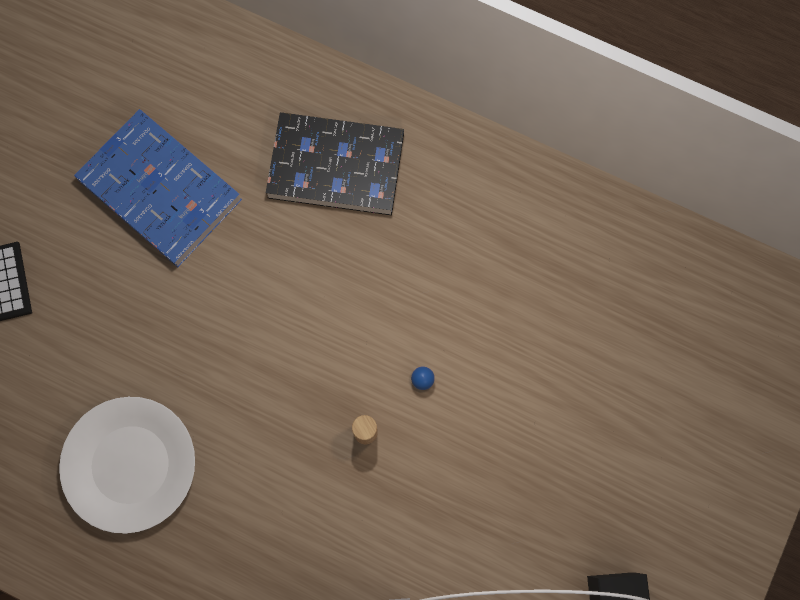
Euclidean the plate at [127, 465]–the cylinder at [364, 429] (meters)	0.41
camera-to-plate at [127, 465] distance (meters)	1.75
depth at the cylinder at [364, 429] (meters)	1.69
